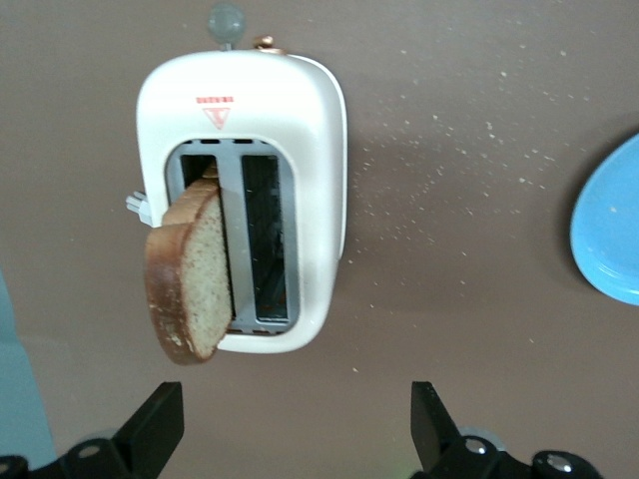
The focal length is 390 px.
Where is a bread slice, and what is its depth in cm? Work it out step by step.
Location: (187, 281)
Edge pixels: (178, 199), (196, 362)
Span in the image = √((196 - 178)² + (362 - 199)²) = 164 px
True span ≈ 10.1 cm
Depth = focal length · true span / span in the image = 390 · 10.1 / 164 = 24.0 cm
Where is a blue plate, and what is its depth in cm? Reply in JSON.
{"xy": [604, 229], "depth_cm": 39.3}
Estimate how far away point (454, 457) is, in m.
0.099
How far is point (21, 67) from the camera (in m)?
0.399
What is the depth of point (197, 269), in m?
0.234
